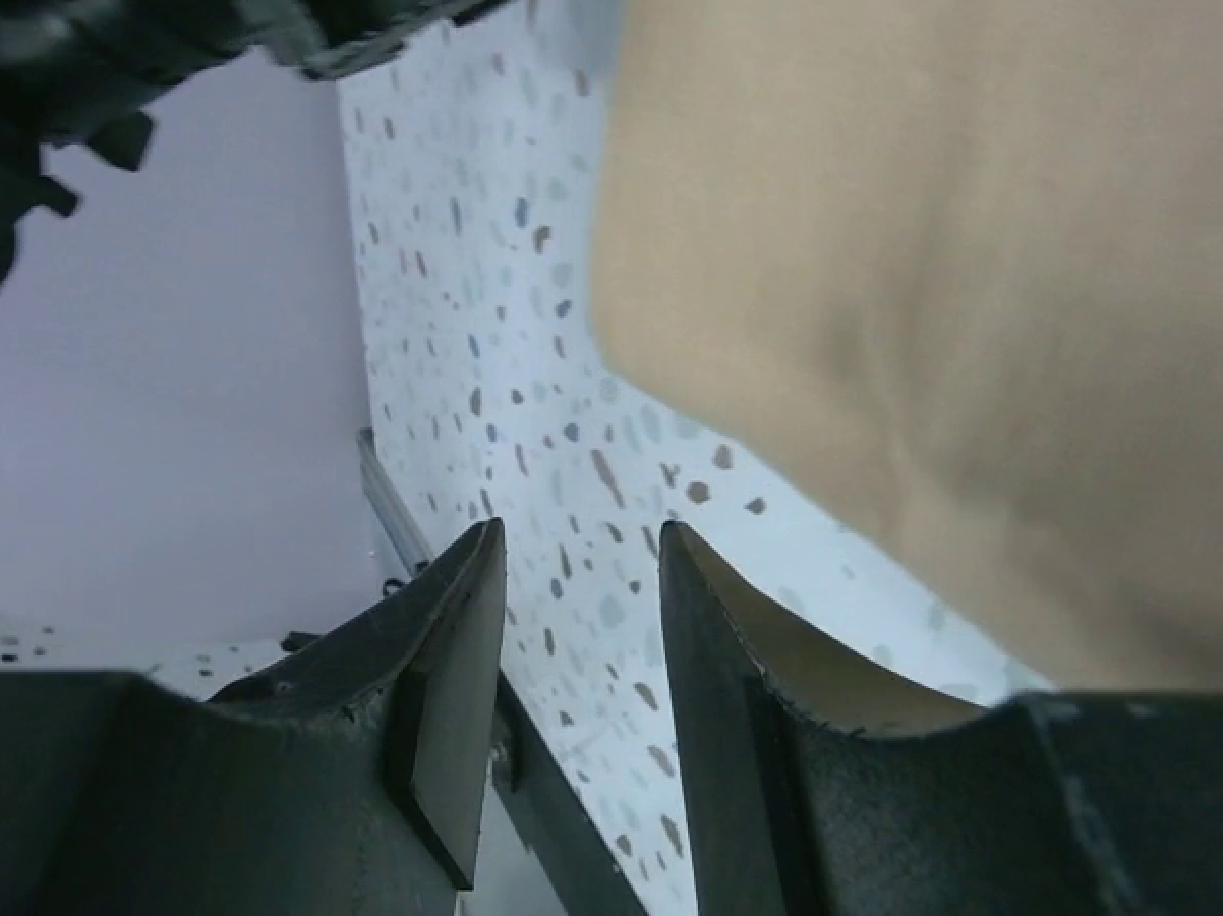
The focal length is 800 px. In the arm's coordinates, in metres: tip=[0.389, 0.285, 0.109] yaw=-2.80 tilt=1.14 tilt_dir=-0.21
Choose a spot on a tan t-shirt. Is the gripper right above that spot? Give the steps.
Tan t-shirt: at (908, 249)
Going straight down, the gripper lands at: (894, 455)
Gap right in the picture ≈ 0.001 m
Gap up in the picture ≈ 0.047 m
Picture right, in the arm's axes = (cos(yaw), sin(yaw)) = (cos(-2.80), sin(-2.80)) = (-0.942, -0.335)
Picture up, in the arm's axes = (-sin(yaw), cos(yaw)) = (0.335, -0.942)
Move = gap right × picture right + gap up × picture up = 0.001 × (-0.942, -0.335) + 0.047 × (0.335, -0.942) = (0.015, -0.045) m
New position = tip + move = (0.389, 0.285) + (0.015, -0.045) = (0.404, 0.240) m
Distance to move = √(0.015² + (-0.045)²) = 0.047 m
Lined up (within 0.02 m)? 0.047 ≥ 0.02, so no
